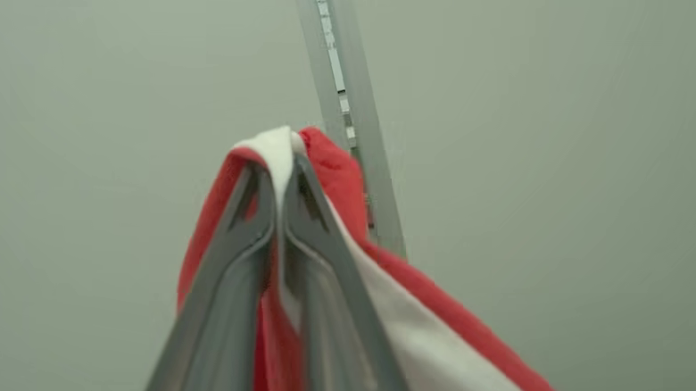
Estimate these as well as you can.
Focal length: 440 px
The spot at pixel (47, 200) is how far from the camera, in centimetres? Around 50.5 cm
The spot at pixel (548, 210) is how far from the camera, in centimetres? Around 74.7 cm
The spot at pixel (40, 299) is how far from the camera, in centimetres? Around 51.7 cm
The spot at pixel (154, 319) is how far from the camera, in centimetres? Around 57.0 cm
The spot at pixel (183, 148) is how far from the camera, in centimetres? Around 55.6 cm
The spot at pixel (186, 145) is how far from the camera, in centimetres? Around 55.8 cm
